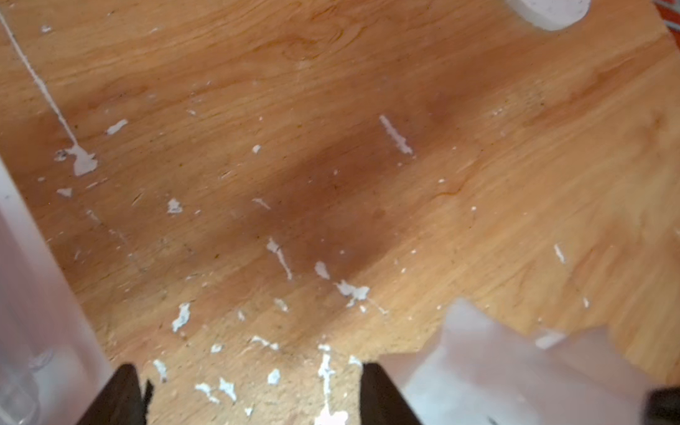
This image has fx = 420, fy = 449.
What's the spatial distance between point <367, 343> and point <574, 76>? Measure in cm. around 27.8 cm
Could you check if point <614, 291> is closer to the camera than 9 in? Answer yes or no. no
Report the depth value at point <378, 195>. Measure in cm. around 24.6 cm
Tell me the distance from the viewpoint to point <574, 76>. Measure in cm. around 37.1 cm
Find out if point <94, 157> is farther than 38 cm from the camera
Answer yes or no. no
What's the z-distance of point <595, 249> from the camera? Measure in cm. around 34.1 cm
